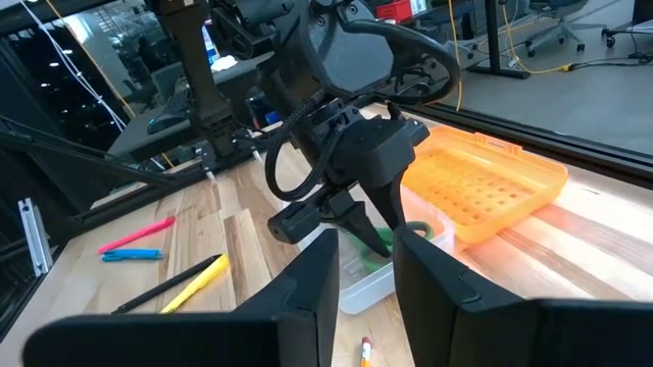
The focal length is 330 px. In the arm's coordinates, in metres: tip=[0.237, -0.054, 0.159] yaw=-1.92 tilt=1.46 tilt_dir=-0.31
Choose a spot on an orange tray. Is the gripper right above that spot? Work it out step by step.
Orange tray: pixel (488, 182)
Spot straight below the gripper: below the image
Gap right in the image ≈ 0.127 m
Gap up in the image ≈ 0.260 m
Image right, in the arm's axes = (cos(yaw), sin(yaw)) = (cos(-1.92), sin(-1.92)) = (-0.342, -0.940)
Image up, in the arm's axes = (-sin(yaw), cos(yaw)) = (0.940, -0.342)
Move = gap right · image right + gap up · image up = 0.127 · (-0.342, -0.940) + 0.260 · (0.940, -0.342) = (0.201, -0.208) m
New position = tip + move = (0.237, -0.054) + (0.201, -0.208) = (0.438, -0.262) m
Length of the move = √(0.201² + (-0.208)²) = 0.289 m
Lined up (within 0.02 m)? 0.289 ≥ 0.02, so no
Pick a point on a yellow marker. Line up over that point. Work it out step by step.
Yellow marker: pixel (218, 266)
Spot straight below the gripper: below the image
Gap right in the image ≈ -0.219 m
Gap up in the image ≈ 0.232 m
Image right, in the arm's axes = (cos(yaw), sin(yaw)) = (cos(-1.92), sin(-1.92)) = (-0.342, -0.940)
Image up, in the arm's axes = (-sin(yaw), cos(yaw)) = (0.940, -0.342)
Move = gap right · image right + gap up · image up = -0.219 · (-0.342, -0.940) + 0.232 · (0.940, -0.342) = (0.293, 0.127) m
New position = tip + move = (0.237, -0.054) + (0.293, 0.127) = (0.530, 0.073) m
Length of the move = √(0.293² + 0.127²) = 0.319 m
Lined up before moving (within 0.02 m)? 0.319 ≥ 0.02, so no
